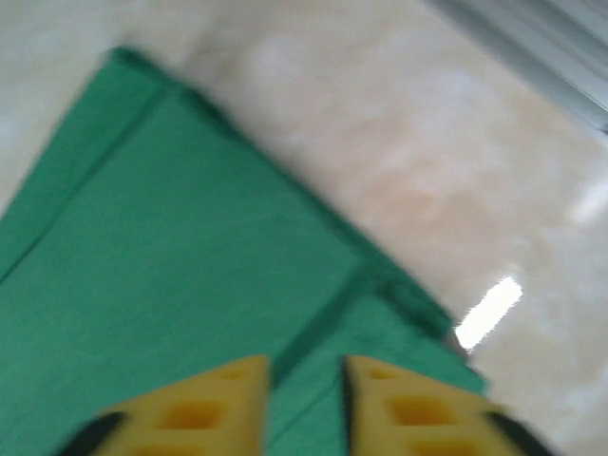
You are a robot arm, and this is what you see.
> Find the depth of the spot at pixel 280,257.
18.7 cm from the camera.
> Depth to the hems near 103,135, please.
It's roughly 19.2 cm from the lens.
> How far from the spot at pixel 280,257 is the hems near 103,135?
That's roughly 11.2 cm.
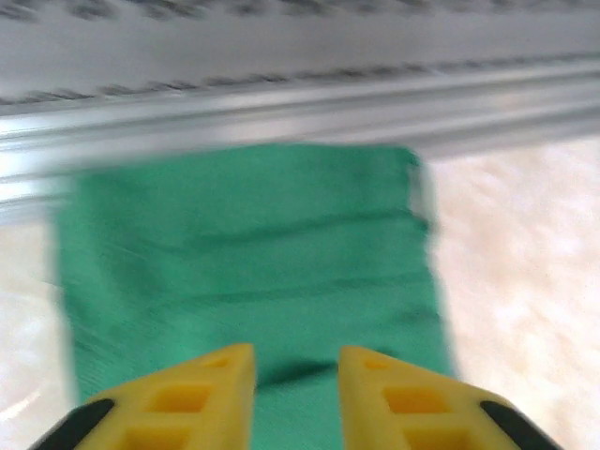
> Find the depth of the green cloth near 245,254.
17.5 cm from the camera.
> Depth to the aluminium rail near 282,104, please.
It's roughly 24.3 cm from the lens.
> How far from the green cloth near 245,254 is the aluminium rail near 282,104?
That's roughly 11.7 cm.
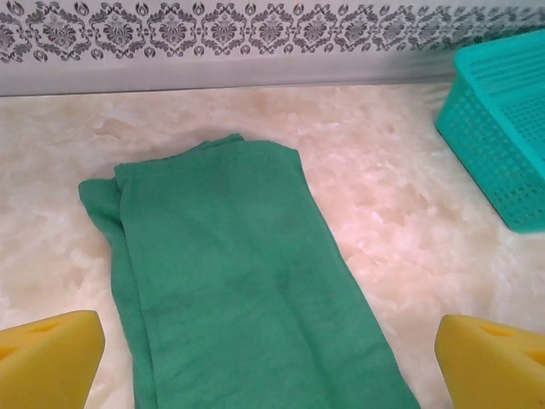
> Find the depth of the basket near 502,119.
37.1 cm from the camera.
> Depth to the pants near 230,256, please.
It's roughly 34.6 cm from the lens.
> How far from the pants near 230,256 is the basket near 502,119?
That's roughly 33.7 cm.
